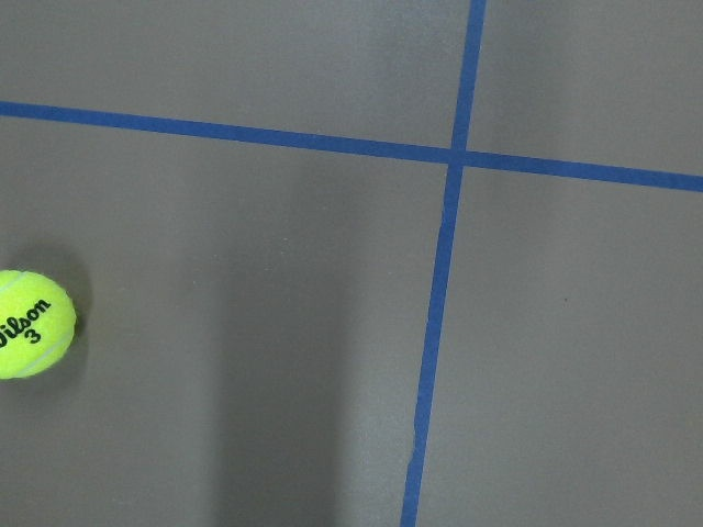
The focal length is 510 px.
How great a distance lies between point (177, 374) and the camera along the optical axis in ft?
1.155

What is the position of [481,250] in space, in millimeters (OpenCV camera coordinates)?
(86, -7, 335)

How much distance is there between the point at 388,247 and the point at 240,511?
20.9 cm

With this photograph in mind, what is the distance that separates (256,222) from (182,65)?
12.0 cm

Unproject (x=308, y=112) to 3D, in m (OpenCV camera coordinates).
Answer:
(-0.029, -0.101, 0.342)

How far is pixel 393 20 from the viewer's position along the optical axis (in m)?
0.337

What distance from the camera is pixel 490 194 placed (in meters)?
0.333

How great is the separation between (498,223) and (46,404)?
0.339 meters

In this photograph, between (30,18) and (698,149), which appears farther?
(30,18)

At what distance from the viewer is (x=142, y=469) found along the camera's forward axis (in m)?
0.355

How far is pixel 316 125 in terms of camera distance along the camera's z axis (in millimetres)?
342

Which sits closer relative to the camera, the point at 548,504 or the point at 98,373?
the point at 548,504

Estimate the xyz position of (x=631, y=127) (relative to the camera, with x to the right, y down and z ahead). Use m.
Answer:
(0.180, -0.086, 0.325)

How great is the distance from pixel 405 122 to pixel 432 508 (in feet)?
0.851

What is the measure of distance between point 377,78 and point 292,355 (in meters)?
0.195

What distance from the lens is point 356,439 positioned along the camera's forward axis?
0.343 meters

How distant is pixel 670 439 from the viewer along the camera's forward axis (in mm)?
327

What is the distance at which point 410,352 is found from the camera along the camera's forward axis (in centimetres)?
34.0

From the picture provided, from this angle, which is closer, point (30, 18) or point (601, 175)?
point (601, 175)

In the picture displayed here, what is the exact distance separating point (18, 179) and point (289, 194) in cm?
19.6

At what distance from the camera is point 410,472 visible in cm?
34.1
